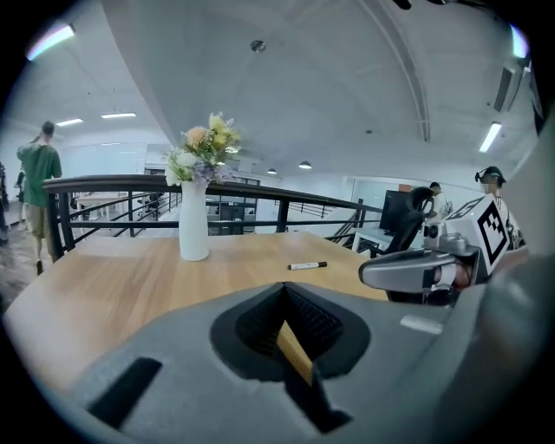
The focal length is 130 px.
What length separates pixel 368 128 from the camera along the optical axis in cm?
256.3

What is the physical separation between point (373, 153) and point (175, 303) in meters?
5.116

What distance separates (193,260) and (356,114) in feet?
12.213

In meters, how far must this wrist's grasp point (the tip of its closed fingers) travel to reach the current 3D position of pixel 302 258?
0.395

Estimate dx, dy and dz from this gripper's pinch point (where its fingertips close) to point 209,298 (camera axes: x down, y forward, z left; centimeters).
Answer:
(11.5, 12.5, 16.0)

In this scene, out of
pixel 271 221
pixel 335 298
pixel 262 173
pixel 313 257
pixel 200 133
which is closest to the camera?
pixel 335 298

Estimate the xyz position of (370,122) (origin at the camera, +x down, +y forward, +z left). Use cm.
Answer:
(-233.0, 233.5, -214.7)

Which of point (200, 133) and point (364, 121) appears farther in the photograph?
point (364, 121)

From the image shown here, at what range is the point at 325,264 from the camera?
0.435 meters

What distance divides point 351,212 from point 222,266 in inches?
167.19

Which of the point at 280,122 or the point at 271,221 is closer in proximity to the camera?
the point at 271,221

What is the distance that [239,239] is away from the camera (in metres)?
0.585

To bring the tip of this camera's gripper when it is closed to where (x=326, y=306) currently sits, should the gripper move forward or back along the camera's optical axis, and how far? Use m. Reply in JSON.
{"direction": "back", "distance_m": 0.046}

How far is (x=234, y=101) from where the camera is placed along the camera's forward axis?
2323 millimetres

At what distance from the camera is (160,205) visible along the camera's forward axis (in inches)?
102.07

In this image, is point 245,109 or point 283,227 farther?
point 245,109

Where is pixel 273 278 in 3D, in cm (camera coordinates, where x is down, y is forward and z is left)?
(16.3, 34.5, 2.0)

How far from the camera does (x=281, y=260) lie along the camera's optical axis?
45.4 cm

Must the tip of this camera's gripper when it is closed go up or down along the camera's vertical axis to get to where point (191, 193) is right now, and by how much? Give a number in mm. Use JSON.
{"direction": "up", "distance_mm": 127}

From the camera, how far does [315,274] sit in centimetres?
38.5

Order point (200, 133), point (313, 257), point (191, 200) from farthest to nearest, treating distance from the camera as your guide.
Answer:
point (313, 257), point (191, 200), point (200, 133)

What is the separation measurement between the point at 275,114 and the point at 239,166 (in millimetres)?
3088

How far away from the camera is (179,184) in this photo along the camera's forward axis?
311 millimetres

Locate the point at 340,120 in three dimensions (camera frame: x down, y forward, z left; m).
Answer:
(-2.441, 2.613, -1.464)

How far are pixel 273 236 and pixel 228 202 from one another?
579.3 cm

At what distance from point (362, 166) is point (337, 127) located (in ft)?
7.157

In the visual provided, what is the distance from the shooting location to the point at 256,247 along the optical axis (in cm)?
53.1
